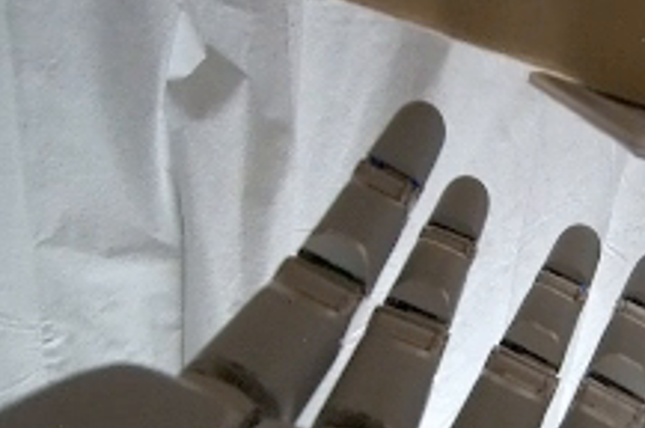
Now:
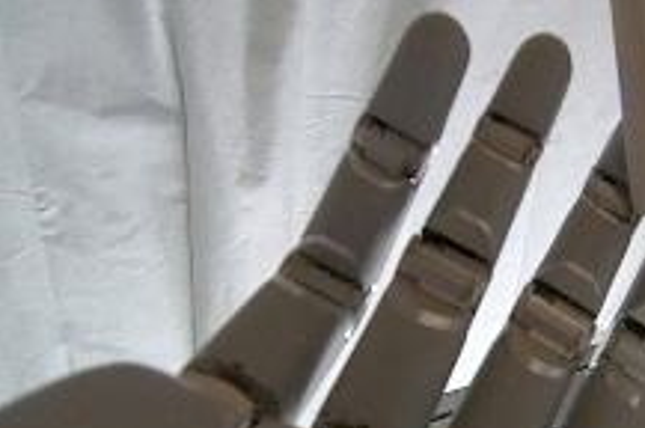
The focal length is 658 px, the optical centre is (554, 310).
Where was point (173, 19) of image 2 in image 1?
[179, 172]
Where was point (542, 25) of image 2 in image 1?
[513, 161]
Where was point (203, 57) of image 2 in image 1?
[204, 203]
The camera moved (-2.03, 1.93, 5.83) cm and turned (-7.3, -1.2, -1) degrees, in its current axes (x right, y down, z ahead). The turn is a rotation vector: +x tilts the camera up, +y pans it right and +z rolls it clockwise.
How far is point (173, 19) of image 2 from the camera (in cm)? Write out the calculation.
Same point in image 1: (179, 172)
Lens distortion: small, but non-square pixels can throw off triangulation
Estimated depth ≈ 54.4 cm
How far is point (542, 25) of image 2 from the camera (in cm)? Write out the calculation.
Same point in image 1: (513, 161)
Lens distortion: small, but non-square pixels can throw off triangulation
Estimated depth ≈ 81.3 cm
